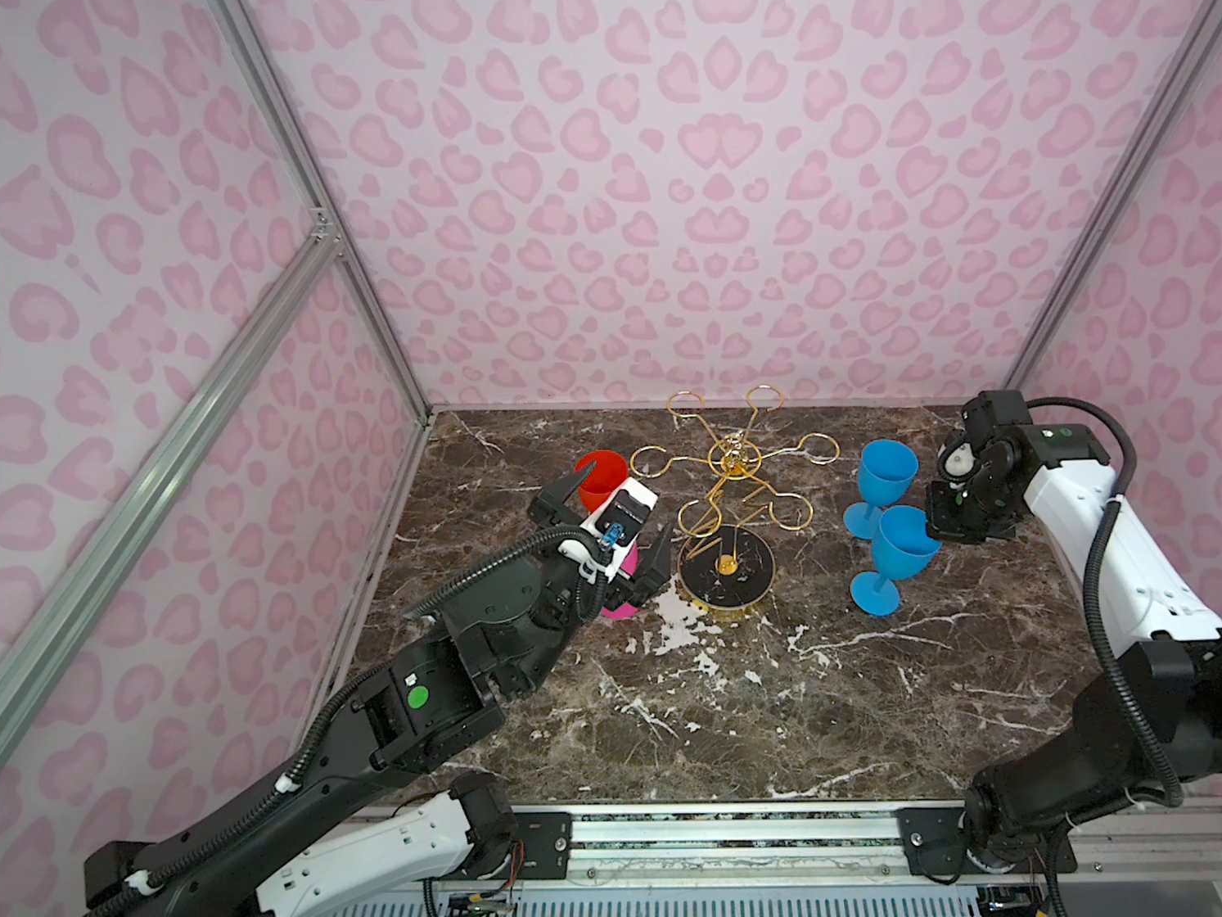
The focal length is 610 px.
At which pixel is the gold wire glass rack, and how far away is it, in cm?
(723, 564), 96.7 cm
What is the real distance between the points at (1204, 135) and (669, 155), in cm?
70.6
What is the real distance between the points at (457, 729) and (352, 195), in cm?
84.7
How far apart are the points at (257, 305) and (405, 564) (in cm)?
43.7
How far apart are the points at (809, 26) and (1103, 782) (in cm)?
88.4
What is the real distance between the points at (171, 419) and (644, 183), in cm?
68.2
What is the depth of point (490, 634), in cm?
41.5
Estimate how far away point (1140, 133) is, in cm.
85.6
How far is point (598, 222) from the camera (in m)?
0.98
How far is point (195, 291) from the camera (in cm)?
71.2
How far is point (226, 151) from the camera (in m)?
0.76
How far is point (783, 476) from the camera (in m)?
1.12
